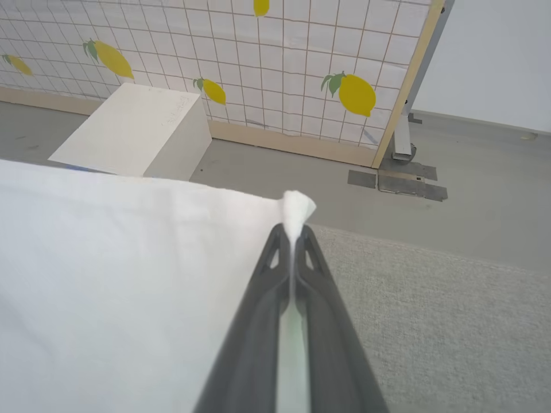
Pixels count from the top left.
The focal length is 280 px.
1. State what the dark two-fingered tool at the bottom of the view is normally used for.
It is used for grasping and holding things.
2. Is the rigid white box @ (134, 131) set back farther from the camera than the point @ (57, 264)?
Yes
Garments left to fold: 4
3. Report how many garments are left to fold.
There are 4 garments left to fold.
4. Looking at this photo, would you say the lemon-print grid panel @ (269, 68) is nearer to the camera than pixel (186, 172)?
Yes
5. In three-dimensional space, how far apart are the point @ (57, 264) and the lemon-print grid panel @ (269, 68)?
550 millimetres
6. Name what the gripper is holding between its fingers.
White fabric
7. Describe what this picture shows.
A gripper pinches the edge of a white cloth above a grey surface, with a white box and a wood-framed panel printed with yellow lemons behind it.
